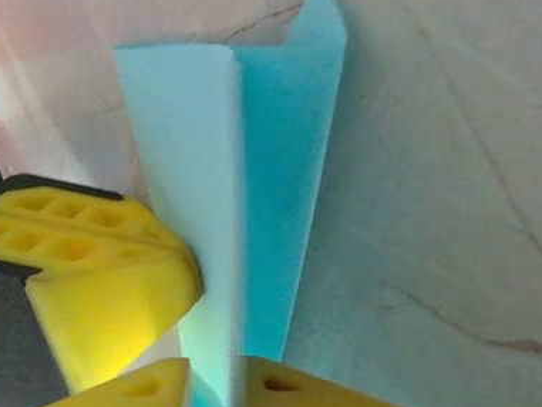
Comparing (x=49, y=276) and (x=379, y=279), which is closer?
(x=379, y=279)

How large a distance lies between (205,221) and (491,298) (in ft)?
0.218

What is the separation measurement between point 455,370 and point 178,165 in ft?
0.240

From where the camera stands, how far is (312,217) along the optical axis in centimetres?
10.0

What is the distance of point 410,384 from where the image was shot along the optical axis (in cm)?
9.6

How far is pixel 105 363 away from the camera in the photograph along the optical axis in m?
0.128

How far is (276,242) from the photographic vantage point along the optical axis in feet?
0.360

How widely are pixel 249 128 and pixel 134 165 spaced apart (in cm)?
7.0

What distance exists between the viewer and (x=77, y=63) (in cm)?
17.2

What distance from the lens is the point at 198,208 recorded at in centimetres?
12.7

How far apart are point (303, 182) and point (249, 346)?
0.051m

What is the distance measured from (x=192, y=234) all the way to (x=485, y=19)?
0.291ft

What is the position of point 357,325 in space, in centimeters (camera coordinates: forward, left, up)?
(10.1, -1.5, -2.1)

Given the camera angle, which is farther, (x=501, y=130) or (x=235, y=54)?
(x=235, y=54)

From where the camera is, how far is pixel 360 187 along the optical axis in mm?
89

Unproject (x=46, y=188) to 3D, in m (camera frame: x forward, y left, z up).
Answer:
(0.162, 0.068, 0.004)

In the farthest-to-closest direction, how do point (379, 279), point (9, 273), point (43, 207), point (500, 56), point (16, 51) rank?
point (16, 51) → point (43, 207) → point (9, 273) → point (379, 279) → point (500, 56)

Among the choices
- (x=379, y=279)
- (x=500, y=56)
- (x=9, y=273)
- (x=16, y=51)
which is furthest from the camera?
(x=16, y=51)

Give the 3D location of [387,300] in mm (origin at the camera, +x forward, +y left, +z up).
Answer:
(93, -18, -15)

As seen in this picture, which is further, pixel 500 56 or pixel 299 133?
pixel 299 133

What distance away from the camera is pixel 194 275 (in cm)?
13.8

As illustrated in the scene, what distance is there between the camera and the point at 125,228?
145mm

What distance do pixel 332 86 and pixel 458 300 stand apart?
0.116ft
